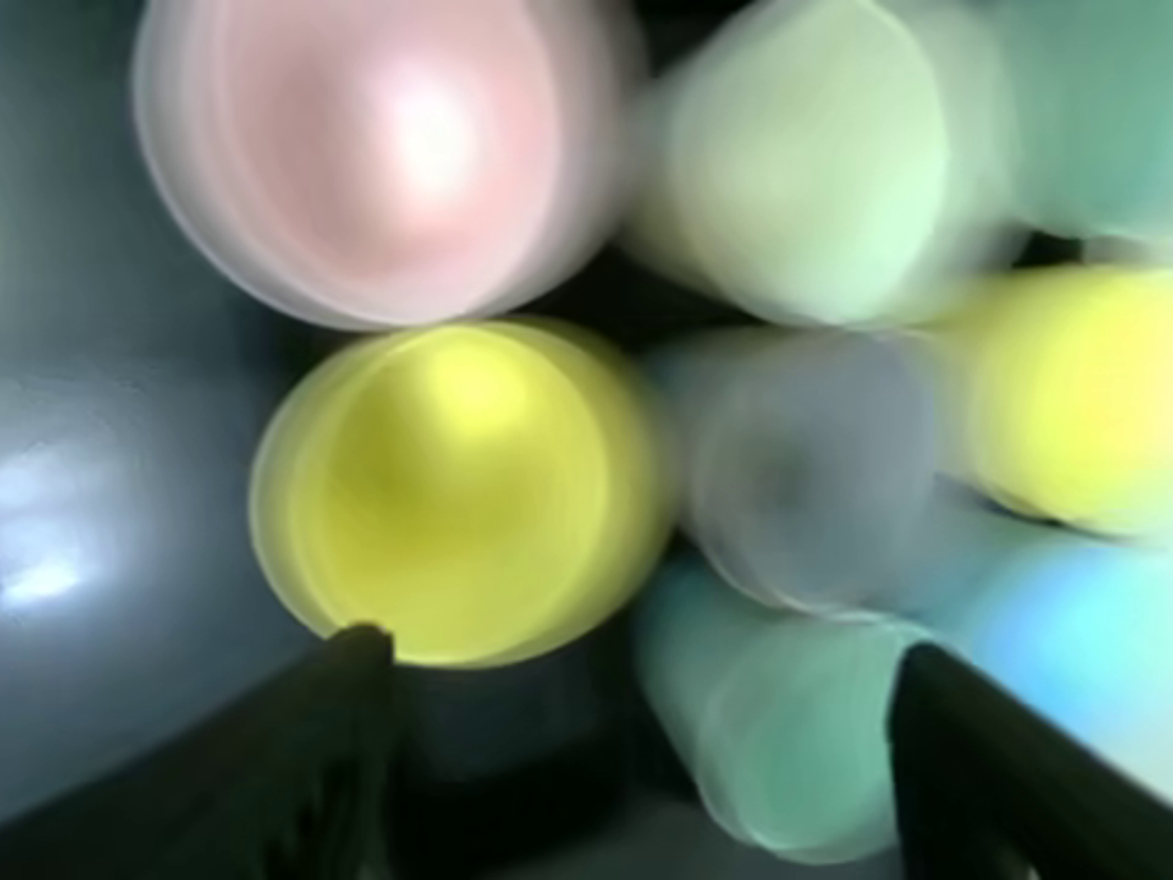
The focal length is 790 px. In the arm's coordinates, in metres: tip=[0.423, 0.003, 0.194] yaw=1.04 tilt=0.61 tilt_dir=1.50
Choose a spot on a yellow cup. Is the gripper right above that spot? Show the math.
Yellow cup: at (463, 492)
Spot straight below the gripper: (411, 528)
Offset right in the picture: about 0.011 m
Offset up in the picture: about 0.007 m
Picture right, in the arm's axes = (cos(yaw), sin(yaw)) = (cos(1.04), sin(1.04)) = (0.506, 0.862)
Picture up, in the arm's axes = (-sin(yaw), cos(yaw)) = (-0.862, 0.506)
Move = offset right * picture right + offset up * picture up = 0.011 * (0.506, 0.862) + 0.007 * (-0.862, 0.506) = (0.000, 0.013) m
New position = tip + move = (0.423, 0.003) + (0.000, 0.013) = (0.423, 0.016) m
Length of the move = sqrt(0.000^2 + 0.013^2) = 0.013 m
Lined up (within 0.02 m)? 0.013 < 0.02, so yes
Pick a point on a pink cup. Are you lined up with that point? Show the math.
Pink cup: at (382, 152)
Spot straight below the gripper: (411, 528)
Offset right in the picture: about -0.003 m
Offset up in the picture: about 0.078 m
Picture right, in the arm's axes = (cos(yaw), sin(yaw)) = (cos(1.04), sin(1.04)) = (0.506, 0.862)
Picture up, in the arm's axes = (-sin(yaw), cos(yaw)) = (-0.862, 0.506)
Move = offset right * picture right + offset up * picture up = -0.003 * (0.506, 0.862) + 0.078 * (-0.862, 0.506) = (-0.069, 0.037) m
New position = tip + move = (0.423, 0.003) + (-0.069, 0.037) = (0.354, 0.040) m
Length of the move = sqrt((-0.069)^2 + 0.037^2) = 0.078 m
Lined up (within 0.02 m)? 0.078 >= 0.02, so no
